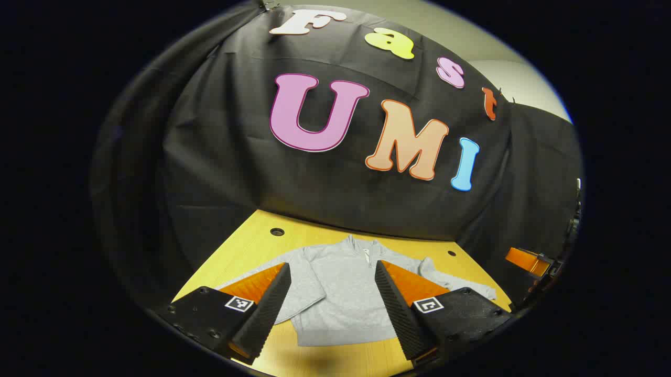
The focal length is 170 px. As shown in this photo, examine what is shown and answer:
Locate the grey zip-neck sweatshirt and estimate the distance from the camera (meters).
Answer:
(343, 293), 0.358 meters

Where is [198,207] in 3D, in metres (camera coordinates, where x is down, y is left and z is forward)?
(0.067, 0.551, 0.508)

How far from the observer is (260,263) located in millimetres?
394

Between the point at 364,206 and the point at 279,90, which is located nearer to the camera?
the point at 279,90

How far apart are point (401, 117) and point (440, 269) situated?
0.668 m

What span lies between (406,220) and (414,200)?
0.365 feet

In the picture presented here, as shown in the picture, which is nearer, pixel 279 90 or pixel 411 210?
pixel 279 90

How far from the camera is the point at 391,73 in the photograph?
17.55 inches

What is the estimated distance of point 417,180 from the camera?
2.064ft

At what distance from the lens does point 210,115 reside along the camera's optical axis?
1.378 feet

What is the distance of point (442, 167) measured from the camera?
0.611 m

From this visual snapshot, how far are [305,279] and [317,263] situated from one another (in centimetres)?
9.1

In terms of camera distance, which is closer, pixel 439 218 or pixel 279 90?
pixel 279 90

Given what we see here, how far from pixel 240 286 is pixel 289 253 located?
41.1cm

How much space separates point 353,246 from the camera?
0.574 metres

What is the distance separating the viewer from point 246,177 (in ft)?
1.938

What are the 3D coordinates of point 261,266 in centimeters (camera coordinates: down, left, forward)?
(22.6, 19.9, 38.1)

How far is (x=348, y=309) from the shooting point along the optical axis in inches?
11.91

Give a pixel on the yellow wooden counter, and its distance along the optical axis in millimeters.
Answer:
(251, 246), 452 millimeters
